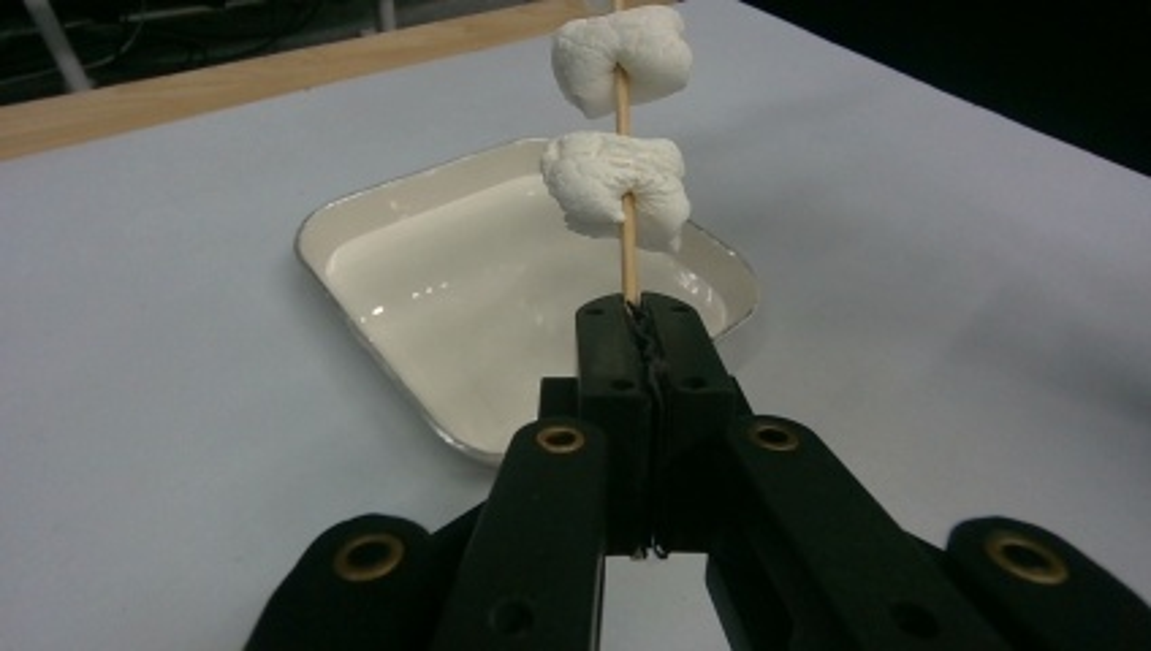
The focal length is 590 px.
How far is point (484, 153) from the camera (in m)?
0.290
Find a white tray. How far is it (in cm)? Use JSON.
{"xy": [454, 267], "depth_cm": 25.8}
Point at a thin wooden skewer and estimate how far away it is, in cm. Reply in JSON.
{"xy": [628, 196], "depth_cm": 9.6}
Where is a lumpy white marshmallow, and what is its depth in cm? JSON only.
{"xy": [628, 39], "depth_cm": 10.3}
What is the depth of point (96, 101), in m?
0.351
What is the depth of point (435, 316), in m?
0.238
